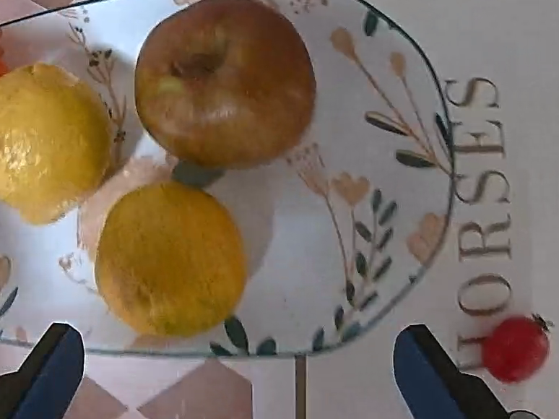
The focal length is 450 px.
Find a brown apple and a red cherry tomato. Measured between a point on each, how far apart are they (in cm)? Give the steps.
Brown apple: at (225, 81), depth ≈ 13.7 cm
Red cherry tomato: at (514, 352), depth ≈ 15.7 cm
Offset across the image ≈ 15.9 cm
Depth offset = 15.7 − 13.7 = 2.0 cm
Distance = √(offset across the image² + depth offset²) = √(15.9² + 2.0²) = 16.0 cm
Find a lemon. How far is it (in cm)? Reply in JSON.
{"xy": [37, 131], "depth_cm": 14.6}
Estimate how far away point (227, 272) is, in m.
0.15
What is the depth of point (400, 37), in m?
0.16
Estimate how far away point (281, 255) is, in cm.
18.7
